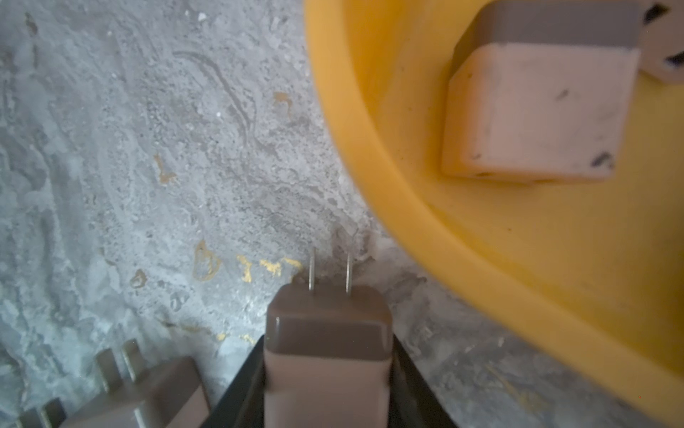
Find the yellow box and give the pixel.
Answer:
(426,230)

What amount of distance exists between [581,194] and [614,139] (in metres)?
0.032

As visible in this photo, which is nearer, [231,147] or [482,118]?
[482,118]

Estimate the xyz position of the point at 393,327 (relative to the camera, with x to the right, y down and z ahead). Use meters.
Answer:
(0.025, 0.044, 0.097)

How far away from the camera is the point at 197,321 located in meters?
0.107

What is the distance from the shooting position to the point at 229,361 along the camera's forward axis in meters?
0.105

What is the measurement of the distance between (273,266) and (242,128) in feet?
0.188

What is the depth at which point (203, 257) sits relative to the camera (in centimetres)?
10.7

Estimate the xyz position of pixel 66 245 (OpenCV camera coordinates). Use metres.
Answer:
(-0.127, 0.015, 0.114)

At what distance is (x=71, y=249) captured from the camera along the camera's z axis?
11.4 cm

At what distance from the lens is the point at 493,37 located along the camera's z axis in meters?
0.064

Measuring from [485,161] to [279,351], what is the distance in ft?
0.256

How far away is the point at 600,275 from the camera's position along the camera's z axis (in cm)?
8.8

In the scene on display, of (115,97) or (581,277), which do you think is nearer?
(581,277)

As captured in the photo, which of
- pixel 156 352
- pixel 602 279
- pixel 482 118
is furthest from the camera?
pixel 156 352

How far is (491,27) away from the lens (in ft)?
0.210

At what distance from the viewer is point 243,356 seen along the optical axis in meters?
0.104

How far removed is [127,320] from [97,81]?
0.105 m
